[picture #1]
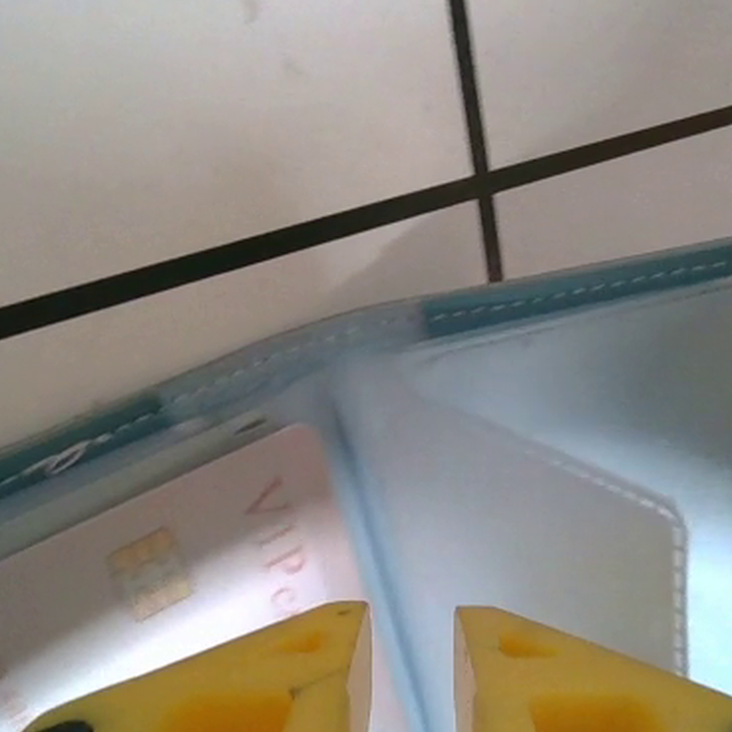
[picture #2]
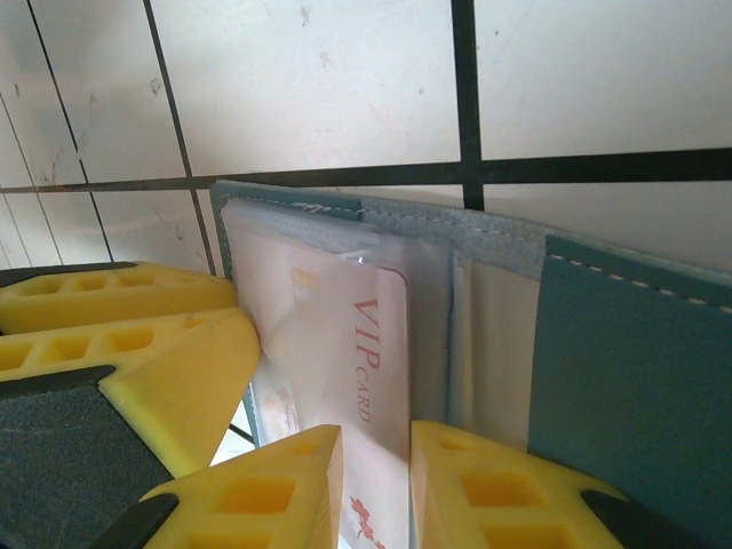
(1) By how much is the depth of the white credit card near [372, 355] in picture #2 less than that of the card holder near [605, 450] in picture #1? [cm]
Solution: 6.5cm
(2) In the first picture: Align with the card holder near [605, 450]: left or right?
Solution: right
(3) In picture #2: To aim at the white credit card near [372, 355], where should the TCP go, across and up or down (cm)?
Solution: left 0.1cm / up 1.9cm
